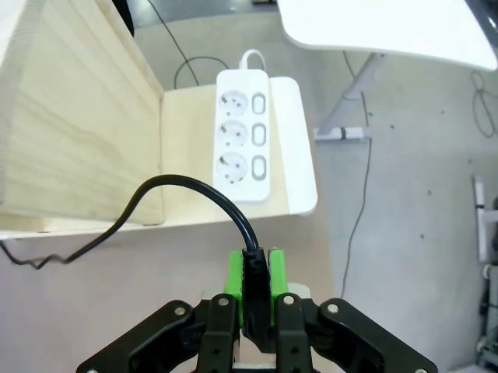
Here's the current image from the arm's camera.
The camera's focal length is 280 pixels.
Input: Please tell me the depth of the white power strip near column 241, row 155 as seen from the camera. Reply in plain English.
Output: Relative to the camera, the white power strip near column 241, row 155 sits at a depth of 0.332 meters.
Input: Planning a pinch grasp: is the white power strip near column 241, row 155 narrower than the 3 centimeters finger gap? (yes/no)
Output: No
